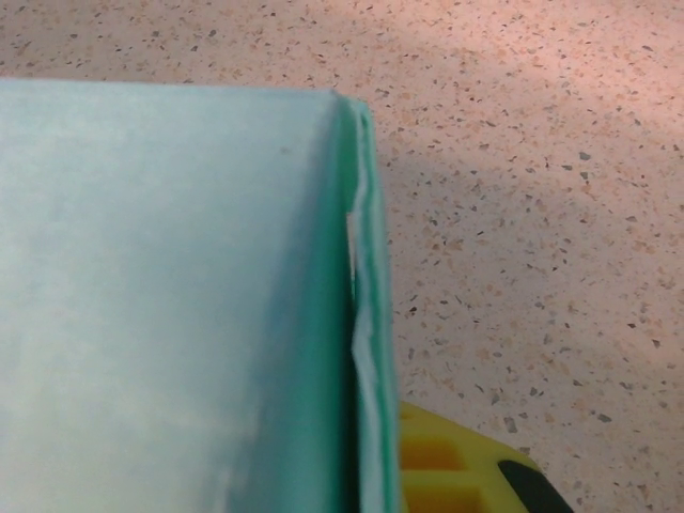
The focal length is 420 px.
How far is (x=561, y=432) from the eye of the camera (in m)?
0.123

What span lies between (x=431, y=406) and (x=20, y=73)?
224 millimetres

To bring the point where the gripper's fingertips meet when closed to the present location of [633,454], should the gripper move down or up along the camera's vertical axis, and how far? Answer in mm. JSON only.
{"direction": "down", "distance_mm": 22}

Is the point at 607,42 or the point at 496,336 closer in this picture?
the point at 496,336

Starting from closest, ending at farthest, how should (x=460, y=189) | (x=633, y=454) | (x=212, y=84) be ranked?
(x=633, y=454) < (x=460, y=189) < (x=212, y=84)

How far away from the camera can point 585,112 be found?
0.169m

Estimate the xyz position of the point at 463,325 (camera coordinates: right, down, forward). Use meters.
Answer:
(0.039, 0.021, 0.137)

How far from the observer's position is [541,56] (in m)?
0.181

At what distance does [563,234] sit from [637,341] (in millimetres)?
42

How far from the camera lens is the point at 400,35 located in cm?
18.8

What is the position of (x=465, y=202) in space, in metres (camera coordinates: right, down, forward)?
(0.045, -0.022, 0.154)

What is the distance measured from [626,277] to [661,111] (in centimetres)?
7.8

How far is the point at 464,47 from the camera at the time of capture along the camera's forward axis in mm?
185

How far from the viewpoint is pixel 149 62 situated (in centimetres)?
18.7

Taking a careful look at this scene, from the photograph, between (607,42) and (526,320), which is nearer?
(526,320)

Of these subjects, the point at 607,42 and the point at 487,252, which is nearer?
the point at 487,252

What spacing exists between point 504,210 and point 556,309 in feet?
0.129

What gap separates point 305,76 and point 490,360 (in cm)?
13.7

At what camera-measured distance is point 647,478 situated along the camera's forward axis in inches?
4.64

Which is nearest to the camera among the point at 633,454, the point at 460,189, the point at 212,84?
the point at 633,454

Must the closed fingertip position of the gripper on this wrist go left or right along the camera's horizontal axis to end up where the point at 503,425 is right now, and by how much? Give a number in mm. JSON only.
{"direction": "right", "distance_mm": 47}

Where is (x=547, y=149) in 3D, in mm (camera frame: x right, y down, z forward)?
(80, -44, 162)

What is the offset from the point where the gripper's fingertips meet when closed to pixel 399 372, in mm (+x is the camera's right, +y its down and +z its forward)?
(16, 0, 38)

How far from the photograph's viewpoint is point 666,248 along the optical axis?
0.145 m

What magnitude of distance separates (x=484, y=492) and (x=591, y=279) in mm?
110

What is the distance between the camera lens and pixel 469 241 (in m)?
0.148

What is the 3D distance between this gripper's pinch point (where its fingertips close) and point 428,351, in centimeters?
4.9
